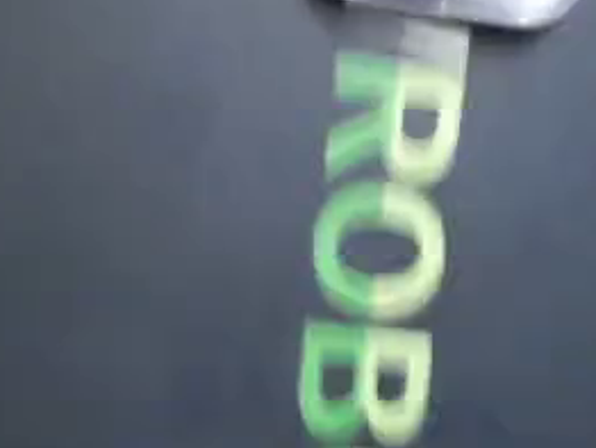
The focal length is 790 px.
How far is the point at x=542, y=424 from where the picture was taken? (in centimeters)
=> 30.8 cm
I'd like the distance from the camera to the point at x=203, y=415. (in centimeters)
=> 29.3 cm
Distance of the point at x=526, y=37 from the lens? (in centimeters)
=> 29.0 cm
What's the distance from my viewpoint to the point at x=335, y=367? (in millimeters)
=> 296 mm
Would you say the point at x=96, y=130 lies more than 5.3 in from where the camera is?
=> yes
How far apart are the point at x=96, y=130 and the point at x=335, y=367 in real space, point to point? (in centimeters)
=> 12.3 cm
